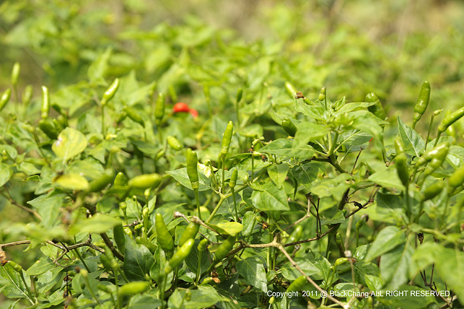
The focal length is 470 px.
Give the depth of the chili pepper stem at pixel (223, 173) relative to the camera. Measure in meters. 0.310m.
Depth to the green chili pepper at pixel (422, 102), please. Measure in meters. 0.326m.
Determine the distance from the green leaf at pixel (288, 149) to the chili pepper stem at pixel (223, 173). Measure in meters. 0.047m.
depth of the green leaf at pixel (288, 149)
Measure in meters. 0.293m.
Depth estimate for the spot at pixel (51, 258), please. Measure in meters. 0.338m.
